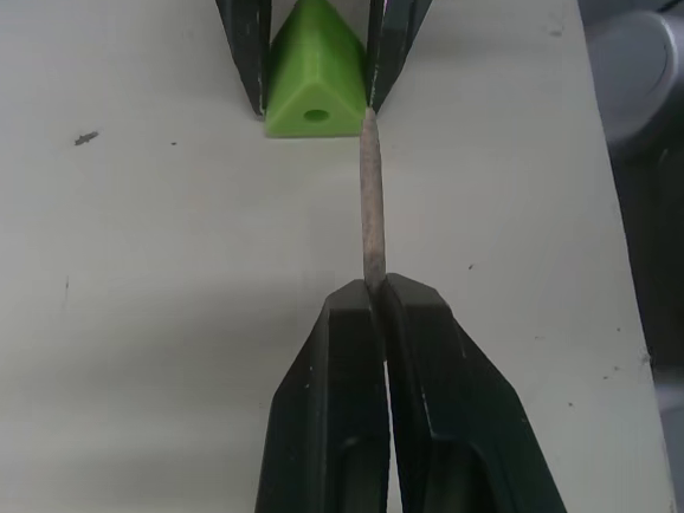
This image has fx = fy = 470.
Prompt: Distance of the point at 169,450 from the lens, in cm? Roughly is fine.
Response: 12 cm

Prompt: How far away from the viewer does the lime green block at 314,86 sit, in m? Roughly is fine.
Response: 0.12 m

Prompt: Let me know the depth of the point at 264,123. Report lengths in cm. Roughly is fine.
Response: 14 cm

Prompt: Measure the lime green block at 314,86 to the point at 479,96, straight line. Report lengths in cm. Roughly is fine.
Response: 6 cm

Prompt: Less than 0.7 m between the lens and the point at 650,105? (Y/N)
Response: Y

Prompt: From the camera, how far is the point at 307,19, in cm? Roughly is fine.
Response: 12 cm

